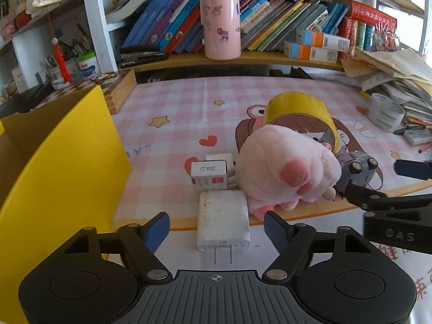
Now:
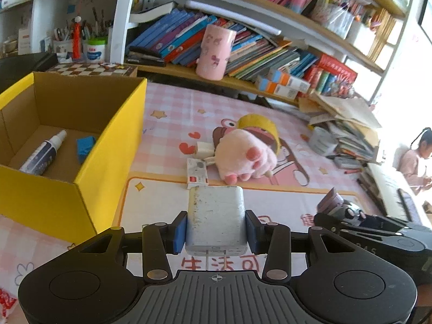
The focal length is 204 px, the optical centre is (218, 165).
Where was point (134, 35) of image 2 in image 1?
[125, 35]
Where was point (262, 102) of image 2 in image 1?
[300, 74]
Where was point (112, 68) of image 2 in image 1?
[102, 79]
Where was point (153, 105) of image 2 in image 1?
[153, 111]
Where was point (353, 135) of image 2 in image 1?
[417, 97]
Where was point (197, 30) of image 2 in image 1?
[192, 6]
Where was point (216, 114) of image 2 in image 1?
[239, 102]
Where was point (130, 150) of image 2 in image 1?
[102, 196]
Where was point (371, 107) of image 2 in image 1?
[423, 58]
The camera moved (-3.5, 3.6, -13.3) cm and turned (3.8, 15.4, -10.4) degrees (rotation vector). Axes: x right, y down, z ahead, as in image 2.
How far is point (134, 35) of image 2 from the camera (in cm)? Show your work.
In image 1: (125, 35)
Lens distortion: too large to triangulate
Estimated depth ≈ 51.2 cm
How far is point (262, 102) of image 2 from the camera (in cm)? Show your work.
In image 1: (300, 74)
Lens distortion: too large to triangulate
Estimated depth ≈ 83.4 cm
